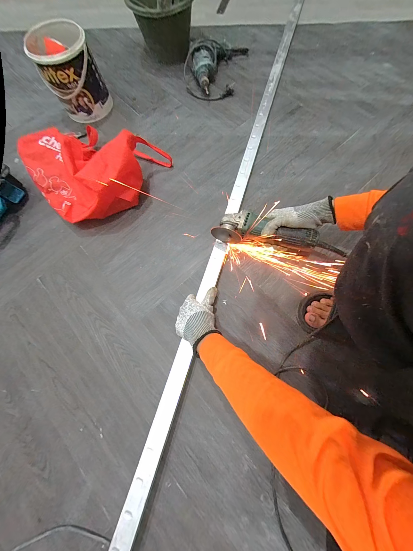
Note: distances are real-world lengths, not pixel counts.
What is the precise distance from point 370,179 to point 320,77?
49.6 cm

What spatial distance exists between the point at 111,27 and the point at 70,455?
1.653m

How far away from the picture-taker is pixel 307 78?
0.795 m

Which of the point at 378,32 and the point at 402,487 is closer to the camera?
the point at 402,487

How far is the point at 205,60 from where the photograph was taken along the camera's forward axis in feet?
2.458

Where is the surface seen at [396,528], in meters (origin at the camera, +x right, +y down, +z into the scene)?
(0.128, 0.170, 0.136)

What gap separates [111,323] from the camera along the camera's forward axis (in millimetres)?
551

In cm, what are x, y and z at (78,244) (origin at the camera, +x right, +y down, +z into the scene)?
(-39.4, -9.5, 62.2)

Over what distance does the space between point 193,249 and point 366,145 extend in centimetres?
70.4

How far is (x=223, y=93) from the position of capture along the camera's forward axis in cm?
77.7

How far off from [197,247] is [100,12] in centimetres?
125.8

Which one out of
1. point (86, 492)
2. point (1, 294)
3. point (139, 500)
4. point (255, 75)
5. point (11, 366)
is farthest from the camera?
point (255, 75)

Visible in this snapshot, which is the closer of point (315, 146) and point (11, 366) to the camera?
point (11, 366)

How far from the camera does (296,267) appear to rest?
0.565 metres

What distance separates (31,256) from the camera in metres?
0.619

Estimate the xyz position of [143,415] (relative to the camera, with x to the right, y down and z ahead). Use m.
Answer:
(-0.153, 0.342, 0.494)

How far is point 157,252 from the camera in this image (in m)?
0.604

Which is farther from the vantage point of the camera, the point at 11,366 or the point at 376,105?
the point at 376,105

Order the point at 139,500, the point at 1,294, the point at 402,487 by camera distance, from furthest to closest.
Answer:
the point at 1,294 > the point at 139,500 > the point at 402,487

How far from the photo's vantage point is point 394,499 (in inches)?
5.76

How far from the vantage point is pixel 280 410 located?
9.14 inches

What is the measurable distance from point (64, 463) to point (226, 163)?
0.932 meters

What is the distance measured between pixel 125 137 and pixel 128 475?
32.19 inches
